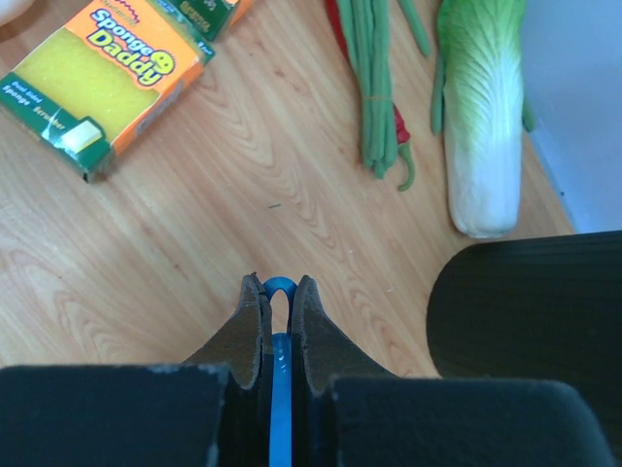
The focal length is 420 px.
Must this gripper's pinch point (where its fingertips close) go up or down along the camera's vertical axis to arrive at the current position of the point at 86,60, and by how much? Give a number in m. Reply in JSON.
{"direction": "up", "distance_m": 0.130}

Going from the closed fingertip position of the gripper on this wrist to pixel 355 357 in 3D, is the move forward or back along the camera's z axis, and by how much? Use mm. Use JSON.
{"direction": "back", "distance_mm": 67}

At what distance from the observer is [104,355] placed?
321mm

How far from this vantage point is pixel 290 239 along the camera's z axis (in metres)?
0.400

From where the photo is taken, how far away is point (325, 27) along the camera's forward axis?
42.4 cm

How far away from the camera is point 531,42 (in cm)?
51.8

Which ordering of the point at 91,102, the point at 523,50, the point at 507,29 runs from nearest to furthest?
the point at 91,102 < the point at 507,29 < the point at 523,50

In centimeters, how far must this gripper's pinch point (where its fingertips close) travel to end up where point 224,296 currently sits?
23.3

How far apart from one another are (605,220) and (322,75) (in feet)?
1.509

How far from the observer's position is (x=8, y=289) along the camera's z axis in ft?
0.958

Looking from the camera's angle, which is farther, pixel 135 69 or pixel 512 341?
pixel 512 341

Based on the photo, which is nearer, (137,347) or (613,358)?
(613,358)

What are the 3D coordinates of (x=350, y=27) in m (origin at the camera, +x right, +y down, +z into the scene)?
(0.037, -0.196, 0.404)

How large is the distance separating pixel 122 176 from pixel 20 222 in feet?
0.265

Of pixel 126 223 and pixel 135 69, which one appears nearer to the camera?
pixel 135 69

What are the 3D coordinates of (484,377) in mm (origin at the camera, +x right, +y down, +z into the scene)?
(166, 138, 410)

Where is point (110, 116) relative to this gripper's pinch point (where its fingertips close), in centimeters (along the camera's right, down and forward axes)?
(-12.2, -9.6, 11.9)

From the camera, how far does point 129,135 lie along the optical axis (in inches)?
11.45

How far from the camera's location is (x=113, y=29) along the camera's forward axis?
0.269 m

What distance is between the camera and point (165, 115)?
1.145 ft

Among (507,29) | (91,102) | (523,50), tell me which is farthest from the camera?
(523,50)

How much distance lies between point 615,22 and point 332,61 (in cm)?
29.6

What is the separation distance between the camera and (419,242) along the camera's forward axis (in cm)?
47.5

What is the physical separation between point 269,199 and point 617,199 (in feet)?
1.565

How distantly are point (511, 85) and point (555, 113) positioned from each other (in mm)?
165

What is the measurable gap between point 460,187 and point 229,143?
9.84 inches

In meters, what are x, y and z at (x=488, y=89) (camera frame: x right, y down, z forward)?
(0.179, -0.145, 0.434)
